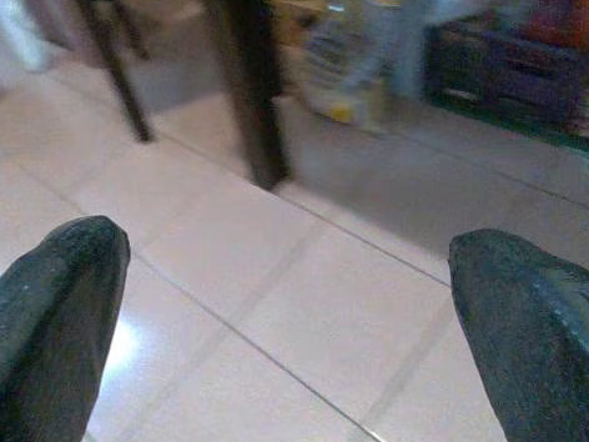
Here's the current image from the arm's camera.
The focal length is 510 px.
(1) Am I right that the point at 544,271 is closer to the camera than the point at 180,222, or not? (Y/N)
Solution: Y
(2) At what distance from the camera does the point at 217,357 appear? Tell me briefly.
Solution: 82.3 centimeters or so.
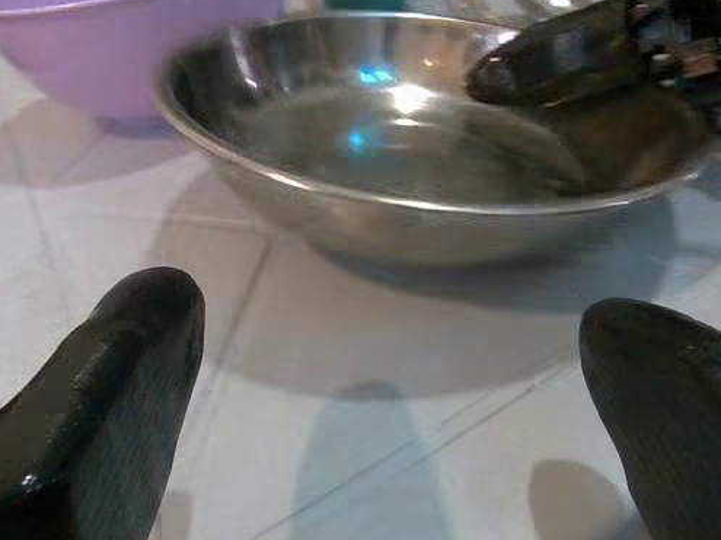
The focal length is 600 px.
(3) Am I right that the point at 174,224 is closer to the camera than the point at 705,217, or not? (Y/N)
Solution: N
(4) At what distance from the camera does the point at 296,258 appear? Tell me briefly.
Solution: 18.0 centimeters or so.
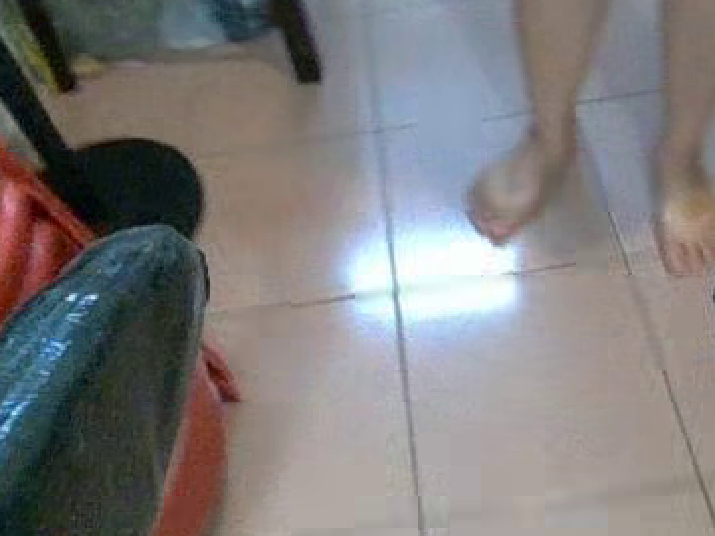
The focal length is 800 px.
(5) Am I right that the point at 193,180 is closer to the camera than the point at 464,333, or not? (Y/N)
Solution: N
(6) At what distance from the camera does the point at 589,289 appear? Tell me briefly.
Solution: 88.7 centimeters or so.
